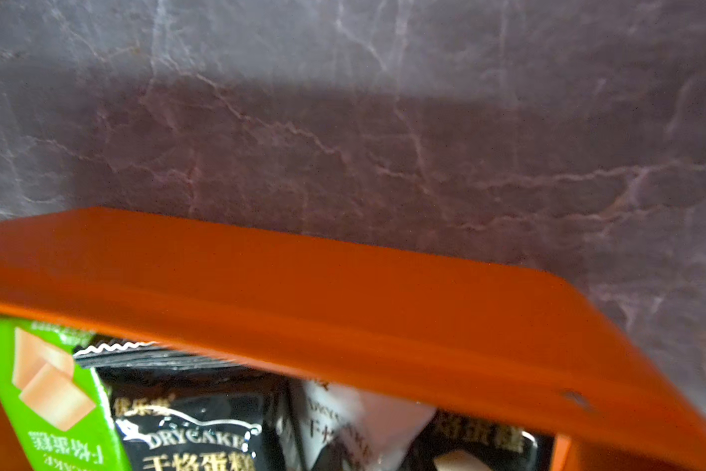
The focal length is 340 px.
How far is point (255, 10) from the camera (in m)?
0.091
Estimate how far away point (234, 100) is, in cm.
9.9
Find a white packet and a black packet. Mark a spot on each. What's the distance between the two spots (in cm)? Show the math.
White packet: at (330, 420), depth ~ 8.8 cm
Black packet: at (203, 426), depth ~ 8.8 cm
Gap across the image ~ 3.3 cm
Depth gap = 8.8 - 8.8 = 0.0 cm
Distance = sqrt(gap across the image**2 + depth gap**2) = sqrt(3.3**2 + 0.0**2) = 3.3 cm
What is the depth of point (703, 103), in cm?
7.7
